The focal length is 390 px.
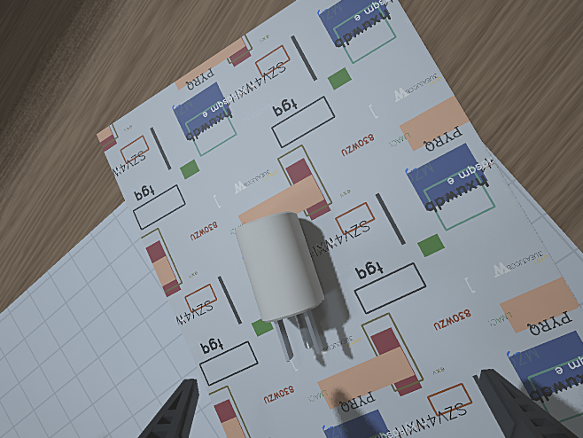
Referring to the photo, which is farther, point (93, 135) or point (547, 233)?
point (93, 135)

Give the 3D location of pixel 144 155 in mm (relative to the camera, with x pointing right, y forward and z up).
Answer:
(-75, 197, 32)

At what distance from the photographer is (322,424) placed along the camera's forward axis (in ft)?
0.56

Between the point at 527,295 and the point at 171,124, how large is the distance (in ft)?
0.58

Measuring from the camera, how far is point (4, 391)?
0.23 m

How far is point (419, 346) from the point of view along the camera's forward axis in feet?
0.53

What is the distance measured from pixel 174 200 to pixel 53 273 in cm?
9.3

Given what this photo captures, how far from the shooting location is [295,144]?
0.580ft

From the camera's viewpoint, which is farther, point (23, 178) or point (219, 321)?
point (23, 178)

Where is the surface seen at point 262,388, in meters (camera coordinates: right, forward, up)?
(-0.013, 0.178, -0.078)

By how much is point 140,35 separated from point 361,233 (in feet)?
0.53

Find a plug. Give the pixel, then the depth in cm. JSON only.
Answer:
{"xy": [282, 275], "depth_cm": 14.7}

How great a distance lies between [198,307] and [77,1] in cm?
18.9

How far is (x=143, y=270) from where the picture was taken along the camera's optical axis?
208 millimetres

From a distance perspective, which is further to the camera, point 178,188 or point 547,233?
point 178,188

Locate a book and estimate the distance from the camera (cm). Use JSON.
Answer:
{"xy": [374, 235], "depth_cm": 16.7}

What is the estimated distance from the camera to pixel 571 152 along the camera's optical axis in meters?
0.16

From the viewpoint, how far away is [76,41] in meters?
0.22

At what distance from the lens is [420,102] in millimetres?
163
